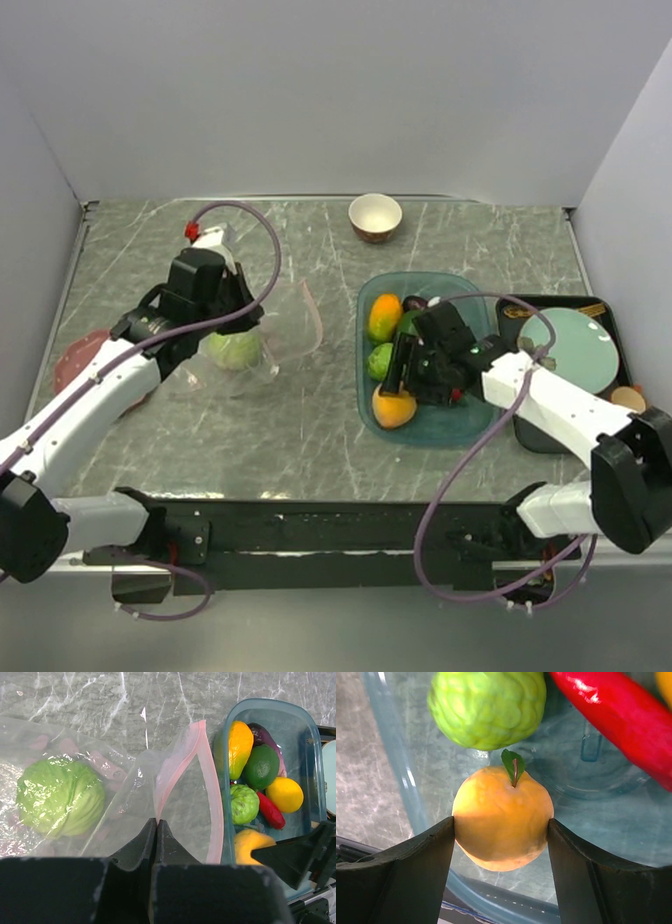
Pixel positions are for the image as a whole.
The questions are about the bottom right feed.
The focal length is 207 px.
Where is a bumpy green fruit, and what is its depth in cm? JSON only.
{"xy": [485, 706], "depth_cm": 10.8}
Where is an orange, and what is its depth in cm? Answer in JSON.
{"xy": [502, 816], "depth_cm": 12.5}
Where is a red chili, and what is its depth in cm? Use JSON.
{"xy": [614, 719], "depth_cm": 11.3}
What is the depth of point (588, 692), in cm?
11.2
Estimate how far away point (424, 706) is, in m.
0.204
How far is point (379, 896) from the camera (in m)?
0.062
